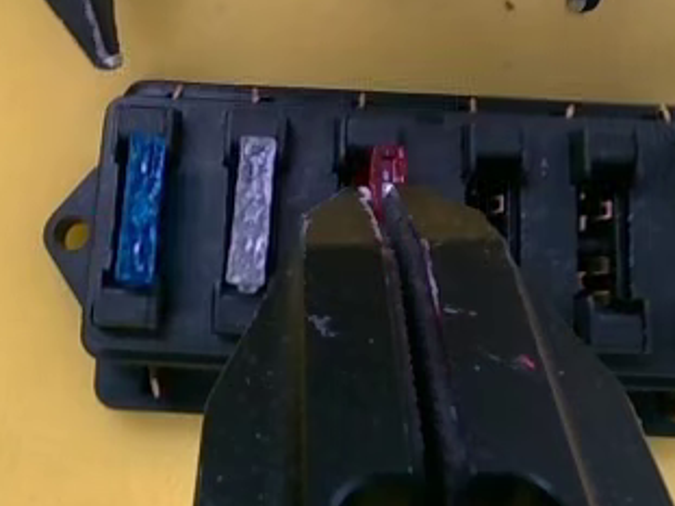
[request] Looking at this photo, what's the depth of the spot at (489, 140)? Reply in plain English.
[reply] The distance from the camera to the spot at (489, 140) is 11.9 cm.
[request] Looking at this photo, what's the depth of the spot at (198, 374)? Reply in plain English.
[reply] The distance from the camera to the spot at (198, 374) is 12.9 cm.
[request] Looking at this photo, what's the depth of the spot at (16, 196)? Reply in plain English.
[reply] The distance from the camera to the spot at (16, 196) is 13.5 cm.
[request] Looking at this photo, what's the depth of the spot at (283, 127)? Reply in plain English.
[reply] The distance from the camera to the spot at (283, 127) is 11.9 cm.
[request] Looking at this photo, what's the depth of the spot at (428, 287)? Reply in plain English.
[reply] The distance from the camera to the spot at (428, 287) is 7.3 cm.
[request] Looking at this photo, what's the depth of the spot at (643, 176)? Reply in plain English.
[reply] The distance from the camera to the spot at (643, 176) is 12.0 cm.
